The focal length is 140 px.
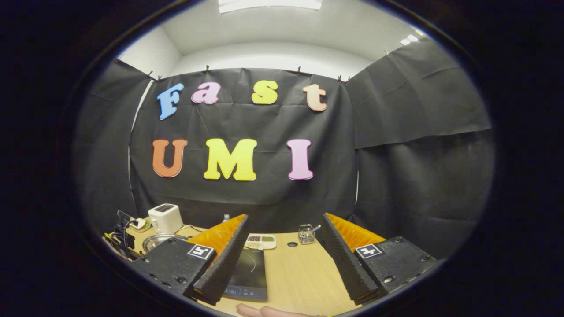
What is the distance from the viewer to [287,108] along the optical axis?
0.908 meters

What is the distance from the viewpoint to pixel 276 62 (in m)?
1.120

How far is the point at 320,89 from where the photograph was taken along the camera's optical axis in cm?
97.2

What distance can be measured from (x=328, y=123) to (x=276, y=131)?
37.8 cm

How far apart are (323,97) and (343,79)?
1.377ft

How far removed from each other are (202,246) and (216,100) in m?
1.047

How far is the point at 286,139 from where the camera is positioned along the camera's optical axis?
89.7cm

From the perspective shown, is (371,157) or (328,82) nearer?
(371,157)

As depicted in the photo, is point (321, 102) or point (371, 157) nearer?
point (371, 157)

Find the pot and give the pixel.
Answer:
(154, 241)

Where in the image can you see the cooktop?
[247, 273]

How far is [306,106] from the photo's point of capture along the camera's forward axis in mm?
924

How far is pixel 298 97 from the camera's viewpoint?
3.061ft

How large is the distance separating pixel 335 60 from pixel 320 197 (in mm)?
2037

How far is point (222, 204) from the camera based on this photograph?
81.8 cm

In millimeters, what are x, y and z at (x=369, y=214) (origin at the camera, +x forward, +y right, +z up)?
(715, 550, -376)

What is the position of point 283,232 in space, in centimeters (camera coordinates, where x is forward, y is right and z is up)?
(84.7, 0.4, -54.4)

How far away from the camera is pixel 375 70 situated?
618 mm
